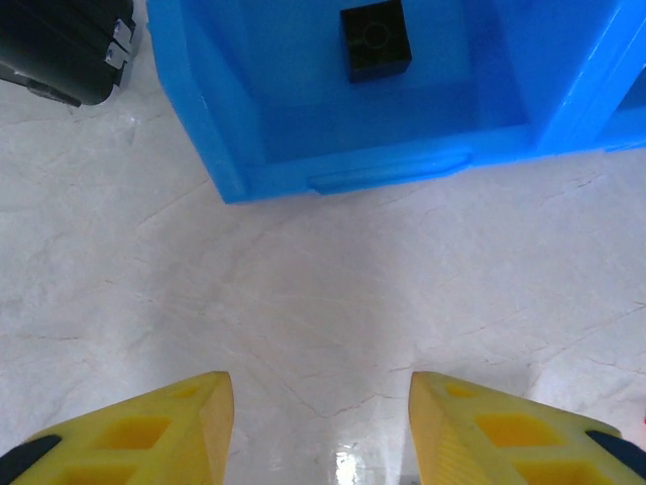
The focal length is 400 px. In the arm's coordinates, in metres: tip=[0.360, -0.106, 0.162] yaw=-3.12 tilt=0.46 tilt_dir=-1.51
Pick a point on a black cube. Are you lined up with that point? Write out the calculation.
Black cube: pixel (373, 29)
Going straight down, the gripper lands at: (322, 305)
Gap right in the image ≈ 0.027 m
Gap up in the image ≈ 0.146 m
Image right, in the arm's axes = (cos(yaw), sin(yaw)) = (cos(-3.12), sin(-3.12)) = (-1.000, -0.022)
Image up, in the arm's axes = (-sin(yaw), cos(yaw)) = (0.022, -1.000)
Move = gap right * image right + gap up * image up = 0.027 * (-1.000, -0.022) + 0.146 * (0.022, -1.000) = (-0.024, -0.147) m
New position = tip + move = (0.360, -0.106) + (-0.024, -0.147) = (0.336, -0.253) m
Length of the move = sqrt((-0.024)^2 + (-0.147)^2) = 0.149 m
Lined up (within 0.02 m)? 0.149 >= 0.02, so no
